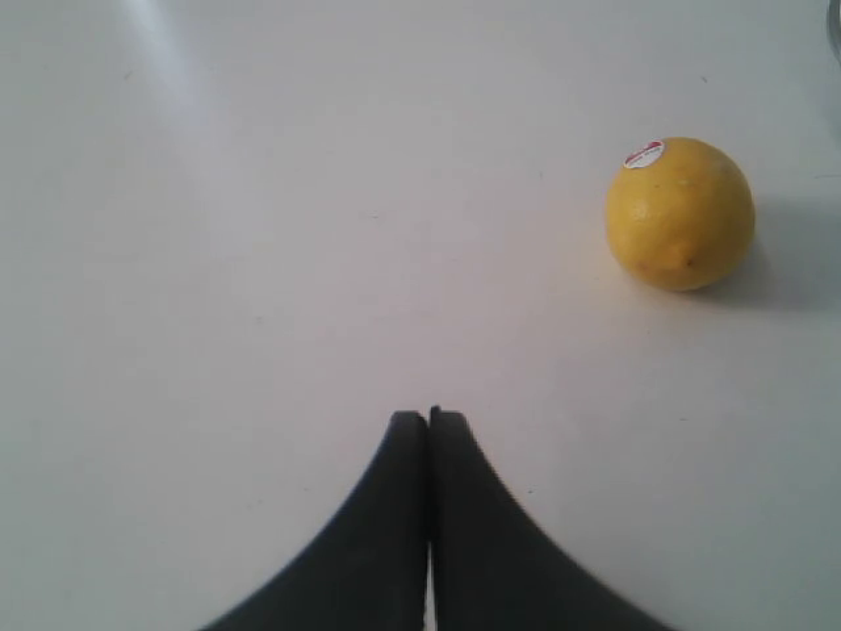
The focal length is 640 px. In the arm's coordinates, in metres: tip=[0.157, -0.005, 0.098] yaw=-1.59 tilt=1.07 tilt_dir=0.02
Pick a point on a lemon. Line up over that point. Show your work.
Lemon: pixel (680, 214)
Spot straight below the gripper: (443, 614)
Error right in the picture ~ 0.089 m
Error up in the picture ~ 0.119 m
Picture right, in the arm's axes = (cos(yaw), sin(yaw)) = (cos(-1.59), sin(-1.59)) = (-0.019, -1.000)
Picture up, in the arm's axes = (-sin(yaw), cos(yaw)) = (1.000, -0.019)
Move = error right * picture right + error up * picture up = 0.089 * (-0.019, -1.000) + 0.119 * (1.000, -0.019) = (0.117, -0.091) m
New position = tip + move = (0.157, -0.005) + (0.117, -0.091) = (0.274, -0.096) m
Distance to move = sqrt(0.117**2 + (-0.091)**2) = 0.148 m
Lined up to begin with (within 0.02 m)? 0.148 >= 0.02, so no
